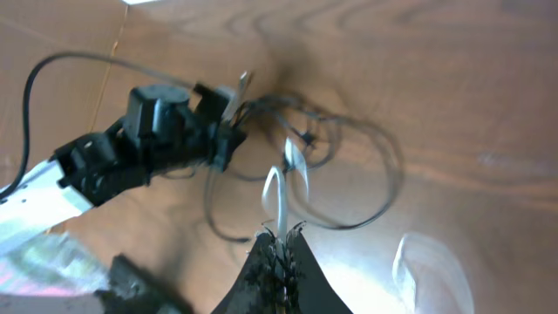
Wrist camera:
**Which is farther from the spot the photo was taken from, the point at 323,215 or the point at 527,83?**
point at 323,215

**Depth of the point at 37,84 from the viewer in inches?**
32.6

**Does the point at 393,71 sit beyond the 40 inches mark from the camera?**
no

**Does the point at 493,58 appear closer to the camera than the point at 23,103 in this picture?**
yes

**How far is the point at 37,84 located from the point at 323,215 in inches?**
36.0

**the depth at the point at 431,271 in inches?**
14.9

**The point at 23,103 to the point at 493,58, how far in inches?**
43.4

